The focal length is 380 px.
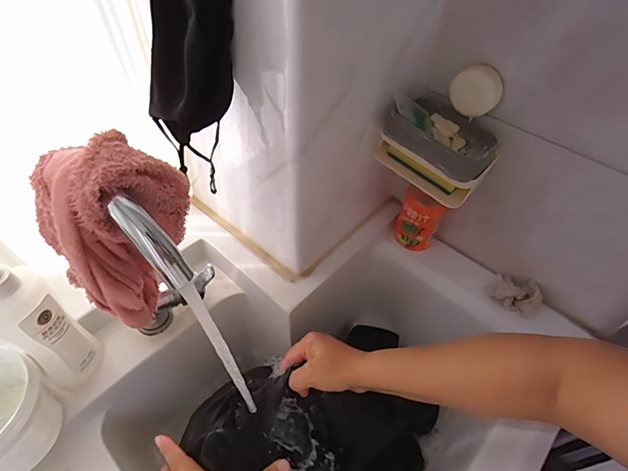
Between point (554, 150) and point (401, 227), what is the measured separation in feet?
0.744

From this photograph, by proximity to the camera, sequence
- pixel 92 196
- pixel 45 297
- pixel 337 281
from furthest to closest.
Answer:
pixel 337 281
pixel 45 297
pixel 92 196

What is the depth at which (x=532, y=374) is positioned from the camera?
0.352m

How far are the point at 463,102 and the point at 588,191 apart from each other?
6.76 inches

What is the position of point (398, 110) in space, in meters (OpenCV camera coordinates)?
(0.097, -0.145, 0.443)

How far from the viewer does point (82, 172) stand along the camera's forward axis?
0.260m

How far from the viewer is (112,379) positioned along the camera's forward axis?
49.4 cm

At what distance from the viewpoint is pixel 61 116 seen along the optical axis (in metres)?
0.458

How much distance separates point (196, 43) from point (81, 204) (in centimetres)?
16.6

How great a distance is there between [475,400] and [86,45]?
1.835ft

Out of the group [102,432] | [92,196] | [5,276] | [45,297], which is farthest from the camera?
[102,432]

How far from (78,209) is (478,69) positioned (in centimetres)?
41.3

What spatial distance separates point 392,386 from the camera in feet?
1.376

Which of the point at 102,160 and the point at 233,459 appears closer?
the point at 102,160

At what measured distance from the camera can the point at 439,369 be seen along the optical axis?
40.0 centimetres

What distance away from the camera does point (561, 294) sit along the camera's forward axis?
1.723 ft

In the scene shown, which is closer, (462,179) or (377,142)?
(462,179)

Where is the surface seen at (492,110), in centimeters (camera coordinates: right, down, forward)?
(20.9, -14.6, 44.7)

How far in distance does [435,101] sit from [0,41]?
481mm

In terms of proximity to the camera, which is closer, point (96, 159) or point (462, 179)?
point (96, 159)

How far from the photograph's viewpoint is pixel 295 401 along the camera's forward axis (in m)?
0.449

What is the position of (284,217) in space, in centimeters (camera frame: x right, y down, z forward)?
(-3.6, -2.3, 47.8)

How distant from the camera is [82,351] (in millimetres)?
458
